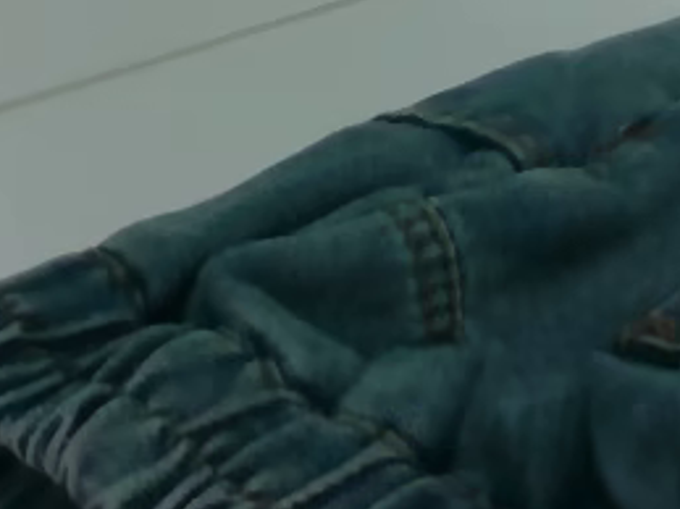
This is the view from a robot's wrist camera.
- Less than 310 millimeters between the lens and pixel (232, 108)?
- no
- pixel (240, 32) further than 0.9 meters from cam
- no
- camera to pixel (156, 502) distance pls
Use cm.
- I'd estimate 23.5 centimeters.
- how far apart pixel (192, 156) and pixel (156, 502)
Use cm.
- The distance is about 17.3 centimeters.
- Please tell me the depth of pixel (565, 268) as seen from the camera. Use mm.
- Pixel (565, 268) sits about 302 millimeters away.
